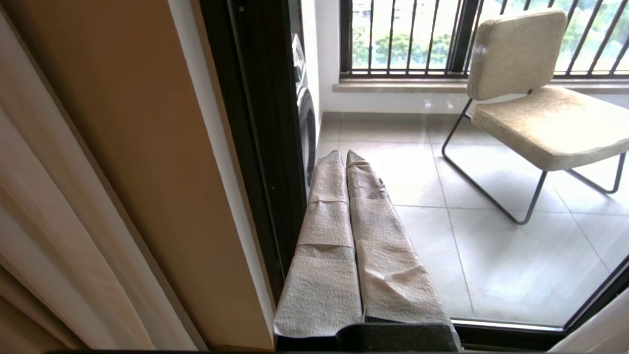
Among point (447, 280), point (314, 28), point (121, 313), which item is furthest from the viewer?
point (314, 28)

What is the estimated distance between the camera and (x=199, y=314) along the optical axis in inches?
37.75

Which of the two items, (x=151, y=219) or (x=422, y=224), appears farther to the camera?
(x=422, y=224)

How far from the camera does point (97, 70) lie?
49.3 centimetres

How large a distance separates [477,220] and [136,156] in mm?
1414

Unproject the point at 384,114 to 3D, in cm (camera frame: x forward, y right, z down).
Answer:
(217.9, 46.5, -40.5)

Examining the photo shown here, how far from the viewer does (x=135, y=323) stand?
68.6 centimetres

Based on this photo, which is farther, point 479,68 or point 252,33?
point 479,68

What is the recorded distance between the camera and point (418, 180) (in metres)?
1.75

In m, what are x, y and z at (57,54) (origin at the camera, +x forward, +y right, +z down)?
(0.484, -0.374, -0.179)

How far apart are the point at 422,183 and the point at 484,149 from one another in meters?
0.46

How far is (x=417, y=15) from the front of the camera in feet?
6.27

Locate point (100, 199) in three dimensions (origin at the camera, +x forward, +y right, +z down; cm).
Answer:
(53.7, -35.0, 3.8)

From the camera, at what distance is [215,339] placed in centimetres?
105.9

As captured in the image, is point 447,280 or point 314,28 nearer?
point 447,280

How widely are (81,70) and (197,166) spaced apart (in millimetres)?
221

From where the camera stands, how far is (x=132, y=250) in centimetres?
61.6

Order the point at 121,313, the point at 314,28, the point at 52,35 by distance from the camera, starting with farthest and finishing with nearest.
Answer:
the point at 314,28 > the point at 121,313 > the point at 52,35

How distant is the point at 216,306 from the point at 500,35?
1612 millimetres

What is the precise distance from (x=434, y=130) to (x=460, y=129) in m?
0.15

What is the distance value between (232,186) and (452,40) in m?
1.85

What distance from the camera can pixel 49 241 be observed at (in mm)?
534

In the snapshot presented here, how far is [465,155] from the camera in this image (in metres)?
1.83
